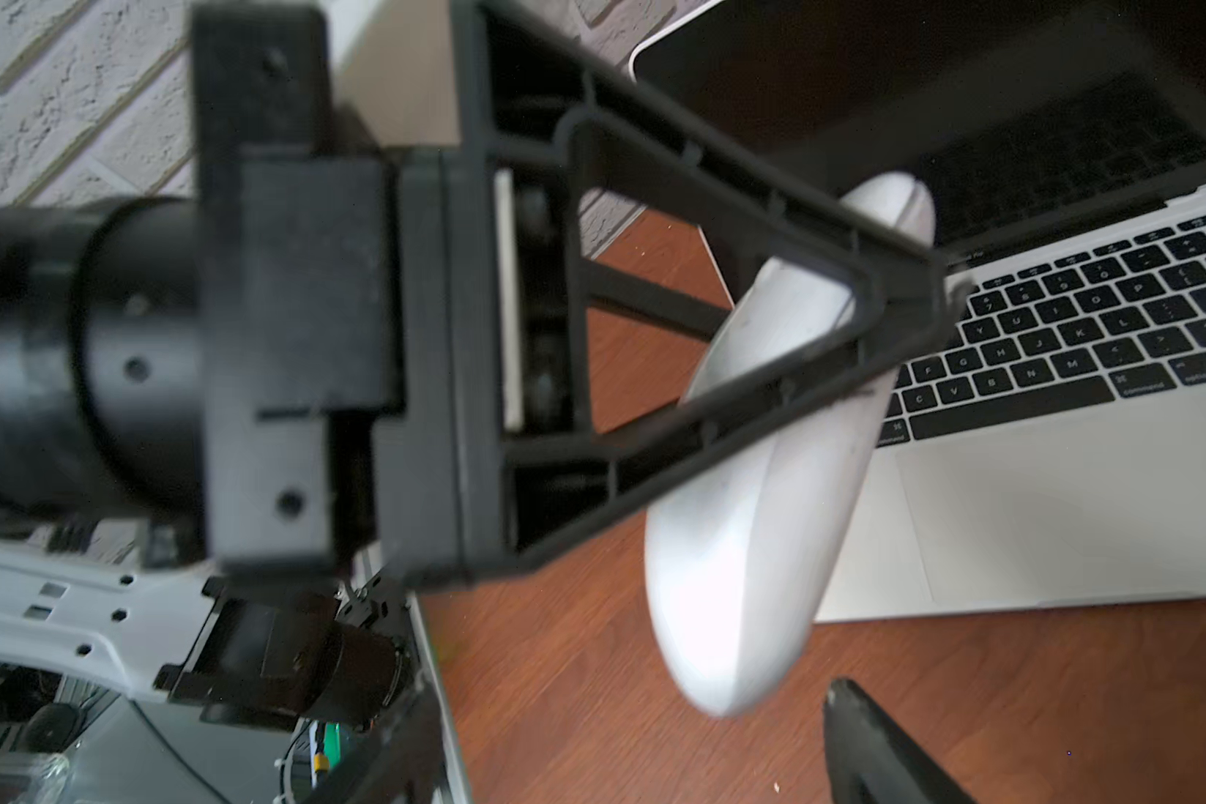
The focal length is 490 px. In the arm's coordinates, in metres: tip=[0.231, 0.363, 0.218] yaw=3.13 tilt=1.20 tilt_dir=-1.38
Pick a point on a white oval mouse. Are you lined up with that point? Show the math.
White oval mouse: pixel (746, 532)
Spot straight below the gripper: (641, 713)
Gap right in the image ≈ 0.030 m
Gap up in the image ≈ 0.020 m
Image right, in the arm's axes = (cos(yaw), sin(yaw)) = (cos(3.13), sin(3.13)) = (-1.000, 0.012)
Image up, in the arm's axes = (-sin(yaw), cos(yaw)) = (-0.012, -1.000)
Move = gap right * image right + gap up * image up = 0.030 * (-1.000, 0.012) + 0.020 * (-0.012, -1.000) = (-0.030, -0.020) m
New position = tip + move = (0.231, 0.363) + (-0.030, -0.020) = (0.201, 0.343) m
Distance to move = sqrt((-0.030)^2 + (-0.020)^2) = 0.036 m
Lined up (within 0.02 m)? 0.036 >= 0.02, so no
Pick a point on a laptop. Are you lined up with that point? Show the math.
Laptop: pixel (1122, 449)
Spot straight below the gripper: (641, 713)
Gap right in the image ≈ 0.173 m
Gap up in the image ≈ 0.131 m
Image right, in the arm's axes = (cos(yaw), sin(yaw)) = (cos(3.13), sin(3.13)) = (-1.000, 0.012)
Image up, in the arm's axes = (-sin(yaw), cos(yaw)) = (-0.012, -1.000)
Move = gap right * image right + gap up * image up = 0.173 * (-1.000, 0.012) + 0.131 * (-0.012, -1.000) = (-0.175, -0.129) m
New position = tip + move = (0.231, 0.363) + (-0.175, -0.129) = (0.056, 0.234) m
Distance to move = sqrt((-0.175)^2 + (-0.129)^2) = 0.217 m
Lined up (within 0.02 m)? 0.217 >= 0.02, so no
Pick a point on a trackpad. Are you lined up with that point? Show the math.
Trackpad: pixel (1117, 501)
Spot straight below the gripper: (641, 713)
Gap right in the image ≈ 0.160 m
Gap up in the image ≈ 0.107 m
Image right, in the arm's axes = (cos(yaw), sin(yaw)) = (cos(3.13), sin(3.13)) = (-1.000, 0.012)
Image up, in the arm's axes = (-sin(yaw), cos(yaw)) = (-0.012, -1.000)
Move = gap right * image right + gap up * image up = 0.160 * (-1.000, 0.012) + 0.107 * (-0.012, -1.000) = (-0.161, -0.105) m
New position = tip + move = (0.231, 0.363) + (-0.161, -0.105) = (0.070, 0.258) m
Distance to move = sqrt((-0.161)^2 + (-0.105)^2) = 0.192 m
Lined up (within 0.02 m)? 0.192 >= 0.02, so no
